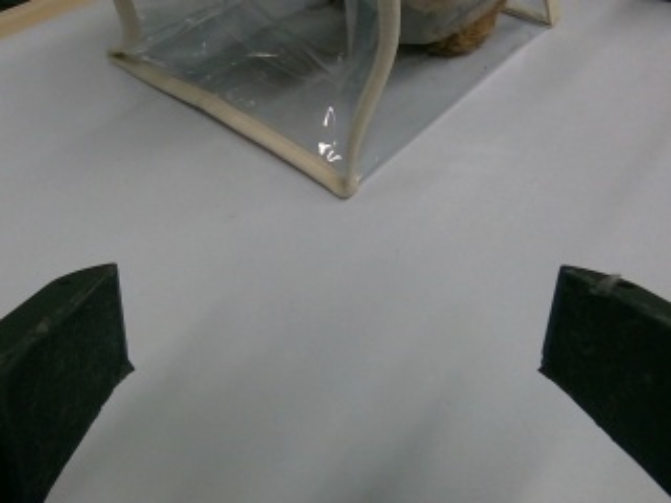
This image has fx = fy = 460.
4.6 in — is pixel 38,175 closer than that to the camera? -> Nope.
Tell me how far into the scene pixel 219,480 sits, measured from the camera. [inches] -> 6.0 in.
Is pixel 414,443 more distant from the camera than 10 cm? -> Yep.
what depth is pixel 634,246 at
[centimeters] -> 22.9 cm.
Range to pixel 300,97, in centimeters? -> 28.5 cm.
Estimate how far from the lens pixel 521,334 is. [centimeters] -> 19.6 cm.
